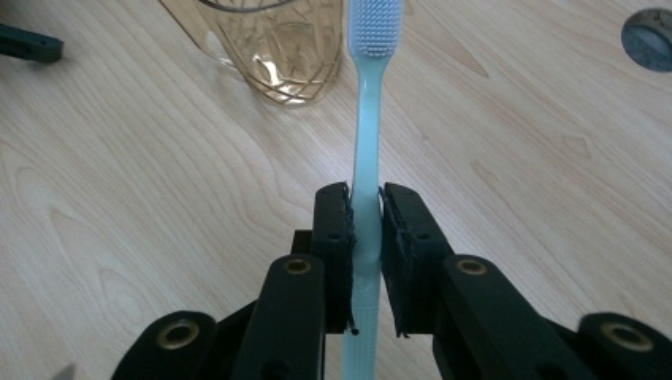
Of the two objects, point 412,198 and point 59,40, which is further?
point 59,40

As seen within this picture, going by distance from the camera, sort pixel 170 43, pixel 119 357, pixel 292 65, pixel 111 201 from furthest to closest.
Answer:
1. pixel 170 43
2. pixel 111 201
3. pixel 119 357
4. pixel 292 65

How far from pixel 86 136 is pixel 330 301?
0.809 feet

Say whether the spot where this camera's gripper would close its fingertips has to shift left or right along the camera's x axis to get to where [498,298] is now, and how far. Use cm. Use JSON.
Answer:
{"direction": "right", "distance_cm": 2.1}

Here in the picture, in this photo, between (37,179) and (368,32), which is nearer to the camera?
(368,32)

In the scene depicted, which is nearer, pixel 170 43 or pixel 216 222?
pixel 216 222

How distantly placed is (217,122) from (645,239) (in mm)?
286

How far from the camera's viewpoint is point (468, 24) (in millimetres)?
246

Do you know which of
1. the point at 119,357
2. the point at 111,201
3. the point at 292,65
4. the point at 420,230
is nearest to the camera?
the point at 420,230

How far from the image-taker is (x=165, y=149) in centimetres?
23.7

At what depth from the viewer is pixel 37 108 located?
0.811 feet

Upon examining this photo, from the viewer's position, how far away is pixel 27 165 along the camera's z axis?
238mm

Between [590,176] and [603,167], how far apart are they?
0.011 m

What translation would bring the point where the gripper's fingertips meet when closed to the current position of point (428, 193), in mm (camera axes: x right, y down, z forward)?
(52, -6, 110)

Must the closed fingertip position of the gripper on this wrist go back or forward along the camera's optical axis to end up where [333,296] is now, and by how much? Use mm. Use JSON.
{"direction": "back", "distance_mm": 33}

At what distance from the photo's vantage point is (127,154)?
237 mm

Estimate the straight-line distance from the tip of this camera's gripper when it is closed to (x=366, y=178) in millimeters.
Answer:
19

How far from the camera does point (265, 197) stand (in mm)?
227

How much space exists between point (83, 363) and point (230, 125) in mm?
175

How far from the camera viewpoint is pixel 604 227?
0.213 meters

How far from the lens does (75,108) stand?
0.246 m

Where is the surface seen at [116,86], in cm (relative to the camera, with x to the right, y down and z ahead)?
(-15.9, -7.7, 24.9)

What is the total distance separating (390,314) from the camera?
0.210m

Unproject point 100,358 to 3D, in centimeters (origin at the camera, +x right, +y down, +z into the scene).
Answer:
(-14.4, 10.3, 21.0)

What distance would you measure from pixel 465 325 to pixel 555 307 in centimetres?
18.7

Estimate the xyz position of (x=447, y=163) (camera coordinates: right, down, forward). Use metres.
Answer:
(0.074, -0.018, 0.226)

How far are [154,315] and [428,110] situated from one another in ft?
0.731
